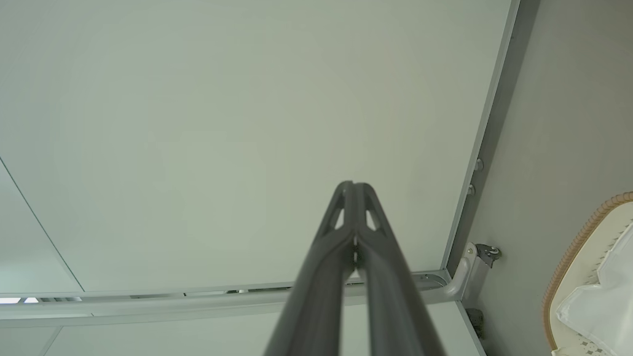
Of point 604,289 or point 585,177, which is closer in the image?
point 604,289

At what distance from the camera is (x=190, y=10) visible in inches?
22.75

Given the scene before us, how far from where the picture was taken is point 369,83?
652 mm

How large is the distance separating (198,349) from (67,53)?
0.730m

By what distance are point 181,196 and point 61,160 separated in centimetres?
27.3

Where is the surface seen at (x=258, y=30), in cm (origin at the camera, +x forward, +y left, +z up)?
(59.8, 11.5, 29.3)

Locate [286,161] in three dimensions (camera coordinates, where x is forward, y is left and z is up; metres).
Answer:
(0.755, 0.073, 0.041)

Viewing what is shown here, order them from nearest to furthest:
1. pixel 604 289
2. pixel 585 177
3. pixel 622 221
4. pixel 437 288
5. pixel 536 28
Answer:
pixel 622 221
pixel 604 289
pixel 585 177
pixel 536 28
pixel 437 288

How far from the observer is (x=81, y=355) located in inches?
31.26

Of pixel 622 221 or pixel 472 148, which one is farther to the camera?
pixel 472 148

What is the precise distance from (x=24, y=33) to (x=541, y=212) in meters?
1.101

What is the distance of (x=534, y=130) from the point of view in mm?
616

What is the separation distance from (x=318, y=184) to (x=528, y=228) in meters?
0.510

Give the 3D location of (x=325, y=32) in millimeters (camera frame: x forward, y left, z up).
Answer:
(597, -18, 294)

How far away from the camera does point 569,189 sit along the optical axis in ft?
1.750

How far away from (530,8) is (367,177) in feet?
1.740

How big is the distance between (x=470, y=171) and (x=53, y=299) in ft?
4.092

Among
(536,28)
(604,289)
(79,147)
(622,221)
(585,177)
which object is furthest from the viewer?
(79,147)

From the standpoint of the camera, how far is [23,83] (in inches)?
25.03

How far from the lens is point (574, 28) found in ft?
1.622

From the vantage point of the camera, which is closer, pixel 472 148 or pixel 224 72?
pixel 224 72

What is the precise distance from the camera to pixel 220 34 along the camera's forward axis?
23.71 inches

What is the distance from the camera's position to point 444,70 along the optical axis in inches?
24.98
